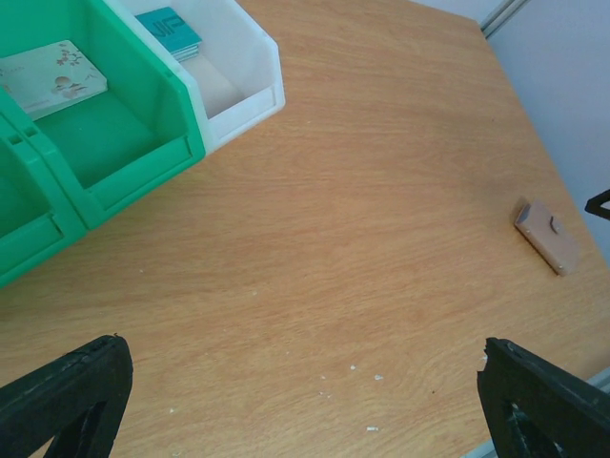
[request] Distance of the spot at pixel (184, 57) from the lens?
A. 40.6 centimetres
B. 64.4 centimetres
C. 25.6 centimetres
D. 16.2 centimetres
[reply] A. 40.6 centimetres
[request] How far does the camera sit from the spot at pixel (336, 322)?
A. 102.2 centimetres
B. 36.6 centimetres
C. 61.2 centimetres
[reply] B. 36.6 centimetres
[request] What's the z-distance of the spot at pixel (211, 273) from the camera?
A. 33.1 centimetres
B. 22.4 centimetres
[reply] A. 33.1 centimetres
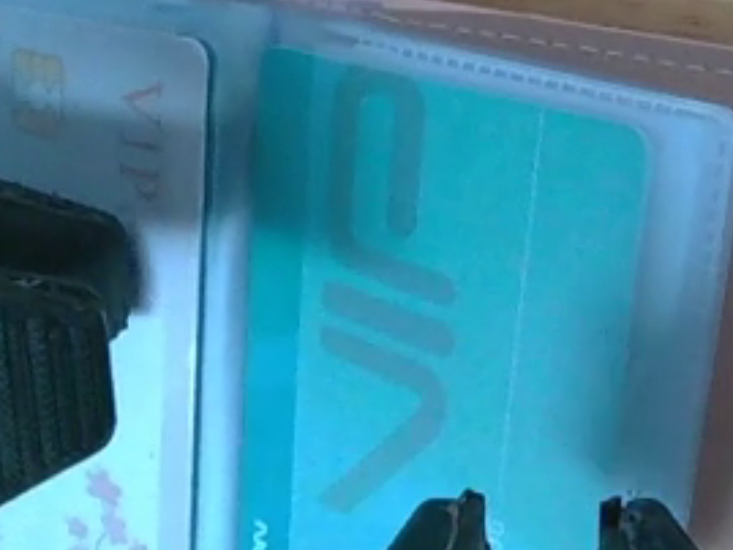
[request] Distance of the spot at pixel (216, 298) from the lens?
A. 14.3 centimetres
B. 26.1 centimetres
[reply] A. 14.3 centimetres
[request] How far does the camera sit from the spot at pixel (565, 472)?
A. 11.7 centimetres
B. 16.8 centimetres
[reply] A. 11.7 centimetres
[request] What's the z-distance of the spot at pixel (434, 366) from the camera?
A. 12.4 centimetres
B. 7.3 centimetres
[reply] A. 12.4 centimetres
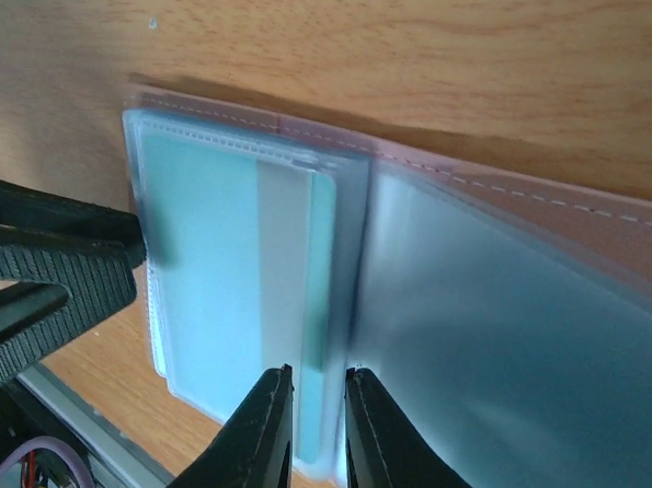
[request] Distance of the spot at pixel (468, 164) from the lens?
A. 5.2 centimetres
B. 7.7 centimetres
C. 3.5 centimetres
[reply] B. 7.7 centimetres
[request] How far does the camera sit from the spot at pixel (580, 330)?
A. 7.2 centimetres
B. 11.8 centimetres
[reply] A. 7.2 centimetres
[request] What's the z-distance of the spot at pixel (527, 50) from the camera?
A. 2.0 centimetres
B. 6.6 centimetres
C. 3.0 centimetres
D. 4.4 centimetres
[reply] B. 6.6 centimetres
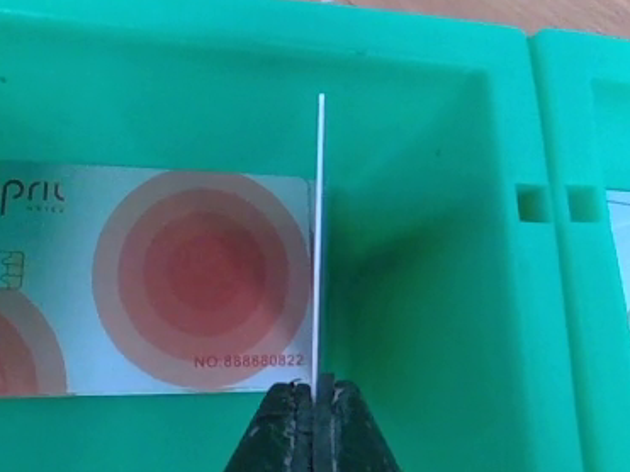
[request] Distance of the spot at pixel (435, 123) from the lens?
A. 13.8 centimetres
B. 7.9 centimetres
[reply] A. 13.8 centimetres
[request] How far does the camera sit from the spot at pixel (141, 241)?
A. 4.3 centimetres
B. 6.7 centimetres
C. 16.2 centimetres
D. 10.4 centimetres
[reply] C. 16.2 centimetres
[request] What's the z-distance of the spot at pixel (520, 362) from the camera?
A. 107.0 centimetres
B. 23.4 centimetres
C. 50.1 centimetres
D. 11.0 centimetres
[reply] D. 11.0 centimetres
